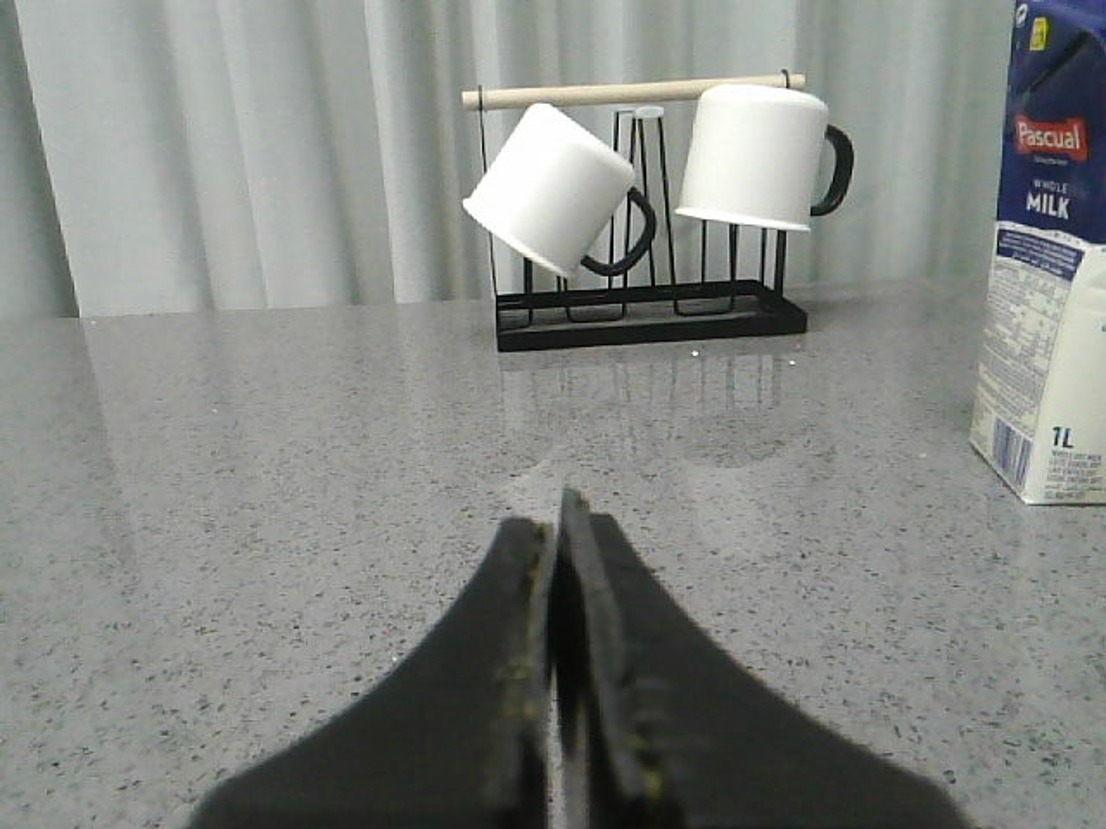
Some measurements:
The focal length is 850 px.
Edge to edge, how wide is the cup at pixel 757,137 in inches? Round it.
3 inches
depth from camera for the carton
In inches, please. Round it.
14 inches
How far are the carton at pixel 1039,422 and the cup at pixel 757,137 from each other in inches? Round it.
11 inches
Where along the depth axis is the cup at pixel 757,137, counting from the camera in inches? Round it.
21 inches
